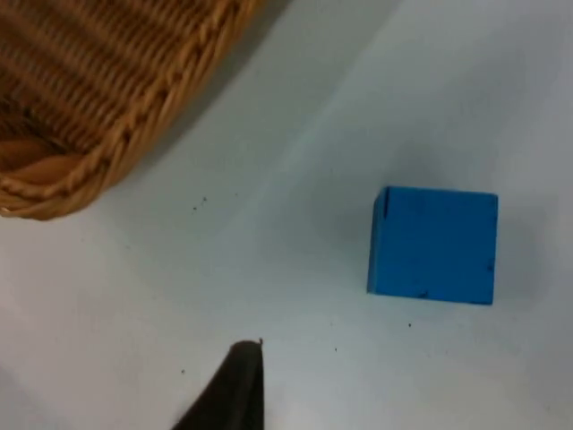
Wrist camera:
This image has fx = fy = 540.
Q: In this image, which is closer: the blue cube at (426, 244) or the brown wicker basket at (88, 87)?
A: the blue cube
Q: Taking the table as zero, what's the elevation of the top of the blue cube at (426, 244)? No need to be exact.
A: approx. 49mm
